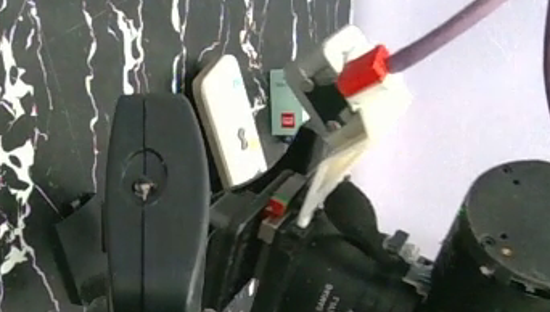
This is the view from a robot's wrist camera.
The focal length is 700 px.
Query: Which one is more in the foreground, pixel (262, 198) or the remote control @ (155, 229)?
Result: The remote control @ (155, 229), it seems.
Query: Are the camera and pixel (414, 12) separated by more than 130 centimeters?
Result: no
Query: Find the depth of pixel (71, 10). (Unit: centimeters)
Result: 37.8 centimeters.
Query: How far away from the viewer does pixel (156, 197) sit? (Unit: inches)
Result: About 3.5 inches from the camera.
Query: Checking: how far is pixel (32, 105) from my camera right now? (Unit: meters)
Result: 0.351 meters or so.
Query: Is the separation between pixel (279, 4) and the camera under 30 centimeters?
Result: no
